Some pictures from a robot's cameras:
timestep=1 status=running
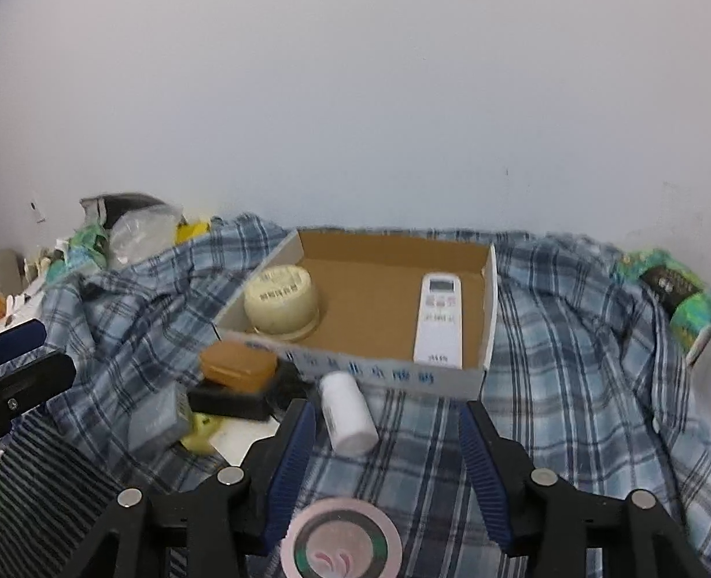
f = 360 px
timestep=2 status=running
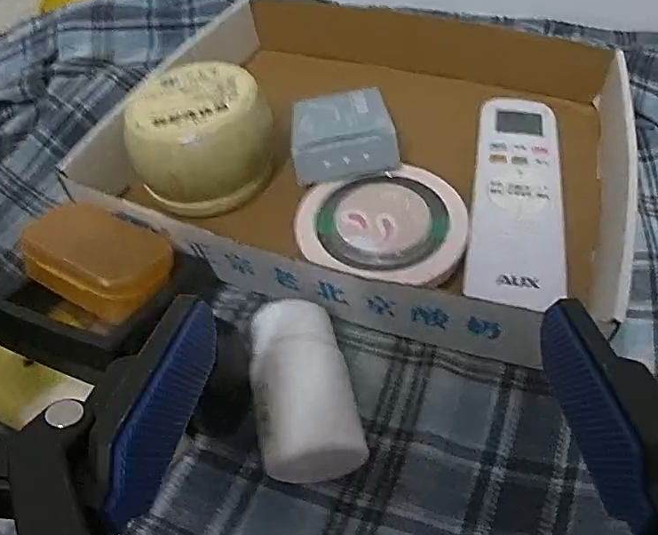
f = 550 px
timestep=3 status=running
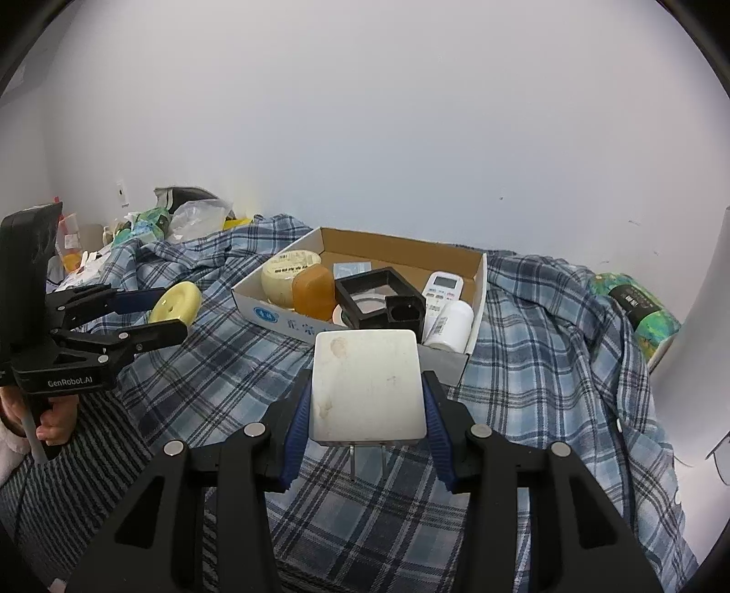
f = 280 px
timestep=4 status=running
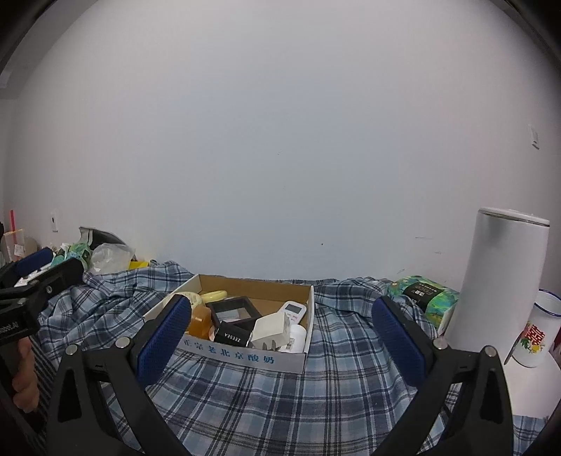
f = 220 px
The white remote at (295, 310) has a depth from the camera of 347 millimetres.
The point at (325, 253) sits 486 millimetres from the camera.
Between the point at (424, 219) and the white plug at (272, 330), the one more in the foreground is the white plug at (272, 330).
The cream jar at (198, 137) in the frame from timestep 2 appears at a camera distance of 223 millimetres.
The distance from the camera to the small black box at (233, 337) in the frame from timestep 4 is 241 millimetres.
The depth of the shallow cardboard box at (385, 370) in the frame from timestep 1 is 262 millimetres.
